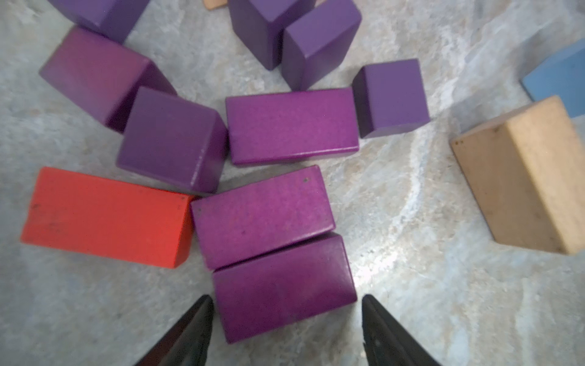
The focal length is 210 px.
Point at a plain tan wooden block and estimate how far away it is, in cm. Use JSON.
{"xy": [525, 177], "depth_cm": 8.8}
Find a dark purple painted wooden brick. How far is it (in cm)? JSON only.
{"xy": [283, 288], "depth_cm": 8.9}
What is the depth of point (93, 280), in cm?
9.5
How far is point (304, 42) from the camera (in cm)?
8.2
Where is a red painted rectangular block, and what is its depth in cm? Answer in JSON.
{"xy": [104, 218], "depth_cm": 8.3}
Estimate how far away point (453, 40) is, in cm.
11.9
